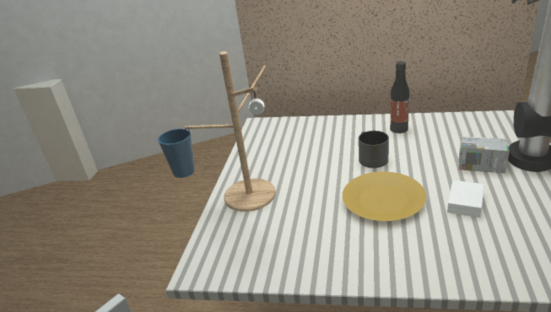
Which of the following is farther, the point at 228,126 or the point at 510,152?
the point at 510,152

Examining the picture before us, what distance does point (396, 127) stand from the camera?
58.85 inches

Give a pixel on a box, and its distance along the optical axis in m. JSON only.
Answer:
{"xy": [466, 198], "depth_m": 1.125}

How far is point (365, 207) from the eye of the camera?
1.190 metres

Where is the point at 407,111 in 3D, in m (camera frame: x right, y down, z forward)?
(0.423, -0.142, 1.467)

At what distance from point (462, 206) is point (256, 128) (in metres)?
0.789

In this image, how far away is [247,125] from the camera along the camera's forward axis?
5.523 feet

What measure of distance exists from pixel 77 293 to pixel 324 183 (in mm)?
1689

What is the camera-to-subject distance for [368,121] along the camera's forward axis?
5.236 ft

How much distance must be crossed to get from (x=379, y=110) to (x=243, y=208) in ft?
2.584

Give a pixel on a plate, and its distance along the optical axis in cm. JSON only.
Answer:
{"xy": [384, 196], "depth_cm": 122.0}

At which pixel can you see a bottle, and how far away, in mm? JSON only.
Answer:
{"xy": [399, 101], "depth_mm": 1443}

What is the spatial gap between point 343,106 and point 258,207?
70.9cm

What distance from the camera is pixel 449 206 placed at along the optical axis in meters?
1.123

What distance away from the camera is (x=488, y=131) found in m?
1.442

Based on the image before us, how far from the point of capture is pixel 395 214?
114.0 centimetres

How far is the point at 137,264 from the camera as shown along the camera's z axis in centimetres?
251.1

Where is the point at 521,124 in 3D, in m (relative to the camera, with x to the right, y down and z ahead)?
(0.657, -0.085, 1.201)
